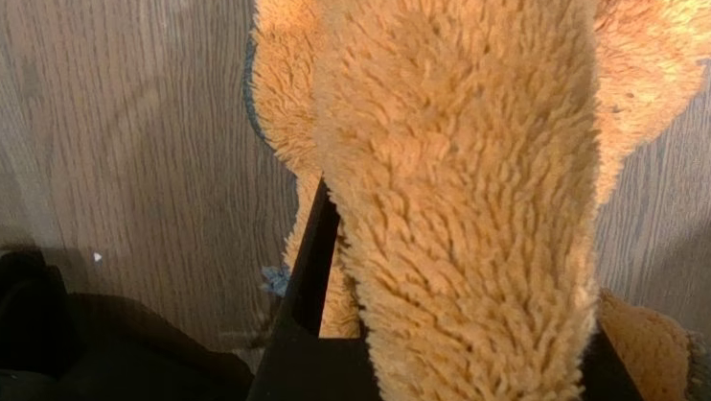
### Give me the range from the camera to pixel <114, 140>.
~0.50 metres

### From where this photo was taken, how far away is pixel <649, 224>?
~0.49 metres

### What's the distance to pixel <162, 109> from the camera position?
~0.48 metres

